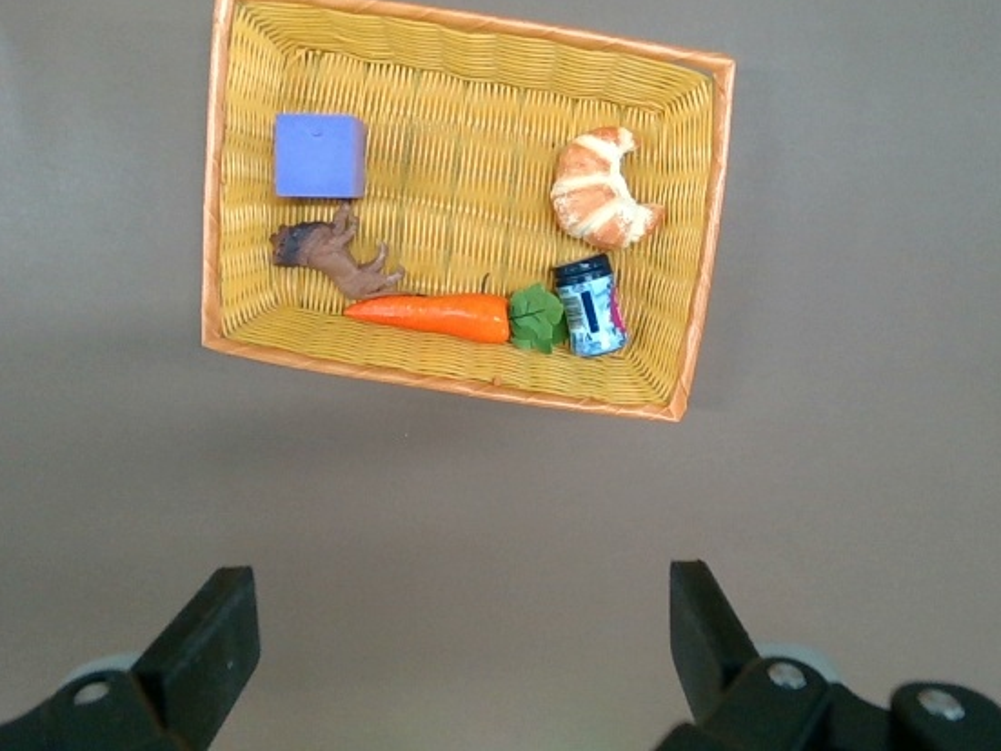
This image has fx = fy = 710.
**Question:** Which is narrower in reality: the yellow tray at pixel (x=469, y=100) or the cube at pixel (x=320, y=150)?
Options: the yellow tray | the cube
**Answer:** the cube

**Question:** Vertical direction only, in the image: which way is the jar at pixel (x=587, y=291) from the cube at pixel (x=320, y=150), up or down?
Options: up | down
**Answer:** down

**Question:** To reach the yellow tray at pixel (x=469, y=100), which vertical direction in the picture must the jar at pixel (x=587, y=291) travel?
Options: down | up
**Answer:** up

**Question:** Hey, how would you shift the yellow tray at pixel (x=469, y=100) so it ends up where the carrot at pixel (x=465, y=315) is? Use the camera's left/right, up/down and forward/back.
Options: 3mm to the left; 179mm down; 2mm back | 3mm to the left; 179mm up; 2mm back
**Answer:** 3mm to the left; 179mm down; 2mm back

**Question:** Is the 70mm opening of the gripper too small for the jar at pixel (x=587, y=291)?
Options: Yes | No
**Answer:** No

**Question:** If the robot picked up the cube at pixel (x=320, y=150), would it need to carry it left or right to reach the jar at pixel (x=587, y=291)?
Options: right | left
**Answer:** right

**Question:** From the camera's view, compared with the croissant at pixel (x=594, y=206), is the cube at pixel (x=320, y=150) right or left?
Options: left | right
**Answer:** left

